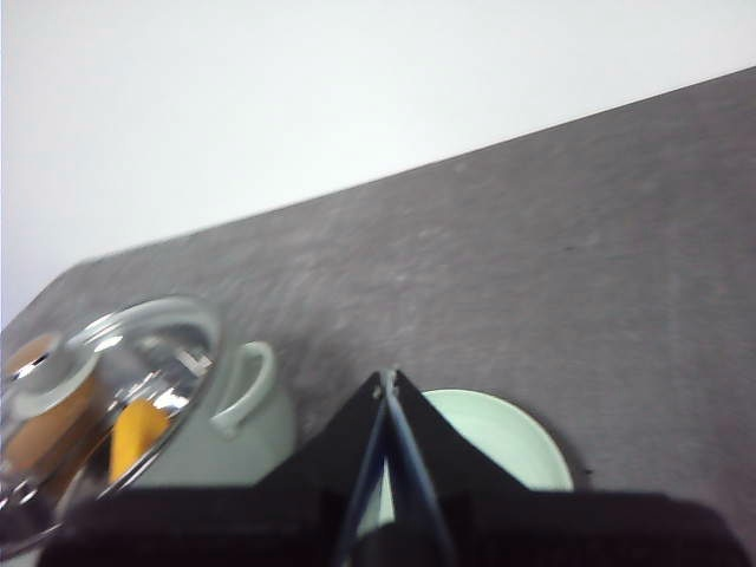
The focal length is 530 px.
- in my own camera frame should I move up or down so I'm pointing straight at the plate at x=497, y=444
- Down
- Should you shift left or right to be lined up with the lid at x=111, y=379?
- Left
- Ignoring left-right and up-down, how far ahead of the fingers along the gripper's axis is the plate at x=497, y=444? No need to be exact.
- Around 21 cm
- lateral offset of the plate at x=497, y=444 from the gripper fingers? No need to be exact.
- Right by 8 cm
- What's the forward offset of the corn at x=135, y=434 from the fingertips along the tool axis? No need to be exact.
- Around 25 cm
